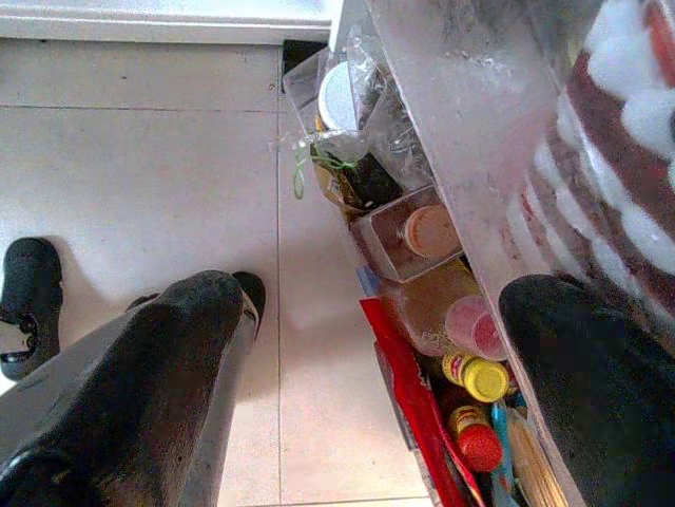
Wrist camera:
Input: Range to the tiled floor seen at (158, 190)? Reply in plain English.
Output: In this image, the depth of the tiled floor seen at (158, 190) is roughly 60.7 centimetres.
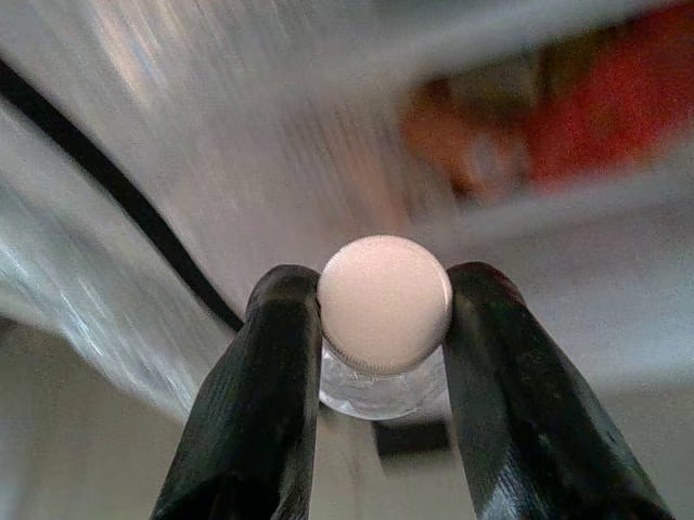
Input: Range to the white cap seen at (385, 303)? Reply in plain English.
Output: In this image, the depth of the white cap seen at (385, 303) is roughly 9.0 centimetres.
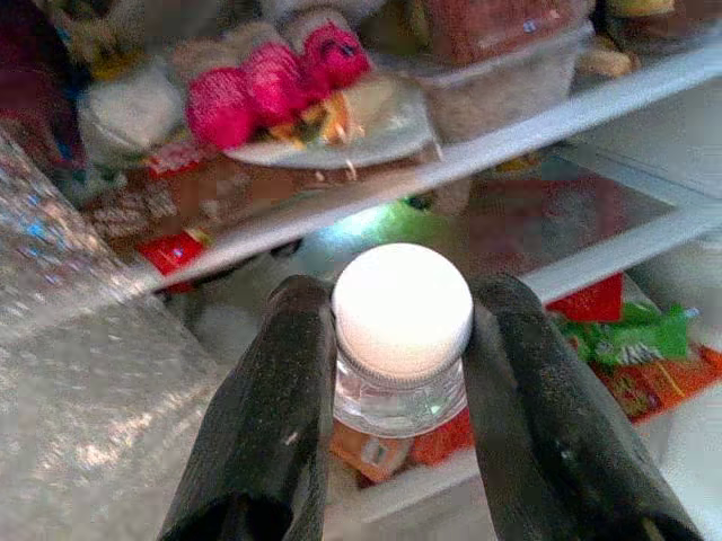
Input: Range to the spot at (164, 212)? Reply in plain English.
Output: In this image, the depth of the spot at (164, 212) is roughly 25.7 centimetres.
